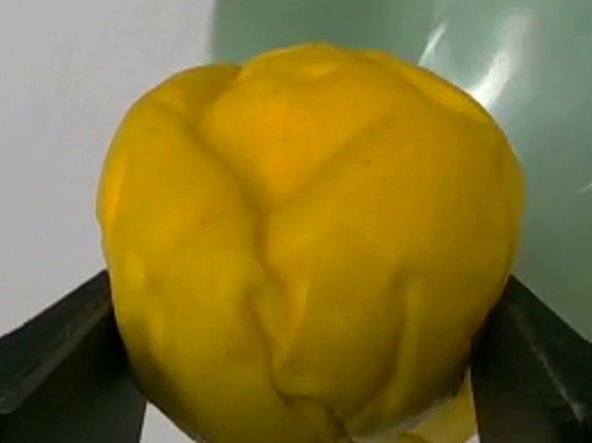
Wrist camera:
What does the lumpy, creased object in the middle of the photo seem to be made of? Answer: It seems to be made of a soft, dough-like material such as modelling clay.
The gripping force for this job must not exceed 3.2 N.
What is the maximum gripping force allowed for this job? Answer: The maximum gripping force allowed is 3.2 N.
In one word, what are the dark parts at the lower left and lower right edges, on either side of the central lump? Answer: Gripper
Does the camera see pixel (446, 430) from a shorter distance than pixel (362, 174)? Answer: No.
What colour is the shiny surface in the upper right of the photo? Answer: The shiny surface is a muted green.
